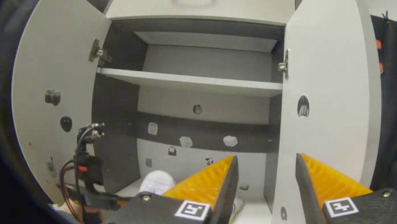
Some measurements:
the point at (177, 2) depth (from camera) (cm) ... 37
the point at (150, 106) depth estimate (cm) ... 71
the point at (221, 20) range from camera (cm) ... 35
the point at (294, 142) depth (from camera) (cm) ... 25
